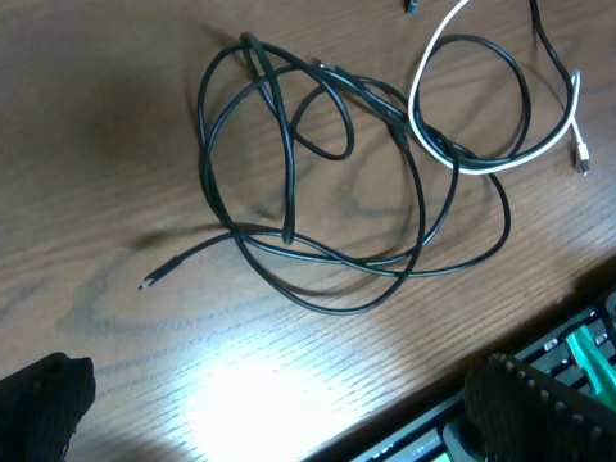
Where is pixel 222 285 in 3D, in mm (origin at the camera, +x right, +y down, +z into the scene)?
(-62, 39, 299)

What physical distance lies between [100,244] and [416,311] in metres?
0.243

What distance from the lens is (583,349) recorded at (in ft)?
1.135

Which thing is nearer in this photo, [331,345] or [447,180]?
[331,345]

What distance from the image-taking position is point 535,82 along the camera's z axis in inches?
15.25

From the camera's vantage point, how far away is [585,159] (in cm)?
38.8

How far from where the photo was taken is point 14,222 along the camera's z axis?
0.265 metres

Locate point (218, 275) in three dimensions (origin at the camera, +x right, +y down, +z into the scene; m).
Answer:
(-0.065, 0.032, 0.299)

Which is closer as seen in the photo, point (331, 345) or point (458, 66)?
point (331, 345)

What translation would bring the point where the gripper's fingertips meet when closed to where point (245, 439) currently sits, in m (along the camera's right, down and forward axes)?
(-0.038, 0.116, 0.200)

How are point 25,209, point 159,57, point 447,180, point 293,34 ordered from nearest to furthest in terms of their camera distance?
point 25,209
point 159,57
point 293,34
point 447,180

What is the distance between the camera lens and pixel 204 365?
29.1 cm

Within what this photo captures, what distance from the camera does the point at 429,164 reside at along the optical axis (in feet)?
1.154

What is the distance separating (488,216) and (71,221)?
327 mm

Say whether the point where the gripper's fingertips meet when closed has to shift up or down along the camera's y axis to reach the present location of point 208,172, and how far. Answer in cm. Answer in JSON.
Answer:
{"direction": "up", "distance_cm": 7.6}

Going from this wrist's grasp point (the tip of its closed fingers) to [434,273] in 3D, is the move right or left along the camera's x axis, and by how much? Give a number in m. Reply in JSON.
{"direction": "right", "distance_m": 0.103}

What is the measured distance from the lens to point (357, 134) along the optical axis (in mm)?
337

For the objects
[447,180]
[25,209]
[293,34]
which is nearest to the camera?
[25,209]

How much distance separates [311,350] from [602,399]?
23.9 centimetres

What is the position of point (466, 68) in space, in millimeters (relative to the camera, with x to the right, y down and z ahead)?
(137, -141, 369)

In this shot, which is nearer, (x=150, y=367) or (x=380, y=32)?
(x=150, y=367)

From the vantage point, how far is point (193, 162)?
0.300m

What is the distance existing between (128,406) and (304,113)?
0.248 metres

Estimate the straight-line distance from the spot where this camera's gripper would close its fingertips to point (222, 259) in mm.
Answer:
213

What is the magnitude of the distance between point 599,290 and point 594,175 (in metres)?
0.106

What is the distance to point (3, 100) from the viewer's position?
0.268 m

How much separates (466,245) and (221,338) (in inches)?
8.37
